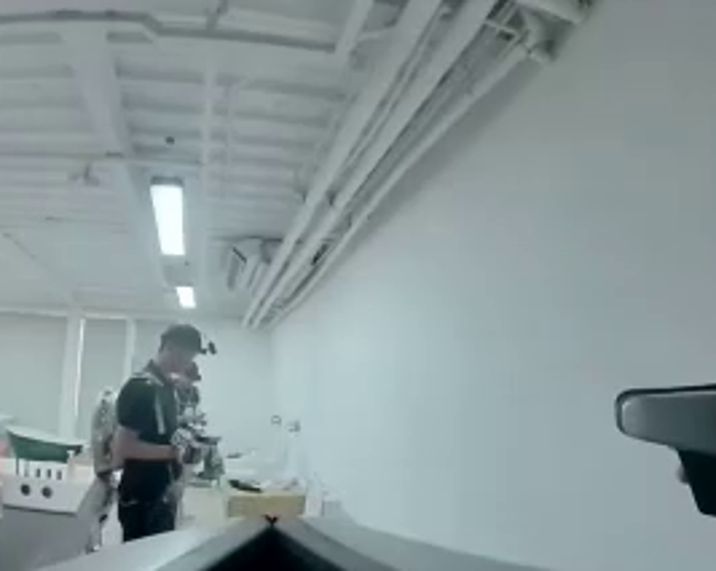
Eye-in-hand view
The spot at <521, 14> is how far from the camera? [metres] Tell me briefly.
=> 1.25 m.
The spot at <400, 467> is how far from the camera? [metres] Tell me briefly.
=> 2.10 m.
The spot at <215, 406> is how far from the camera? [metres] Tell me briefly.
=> 4.68 m.
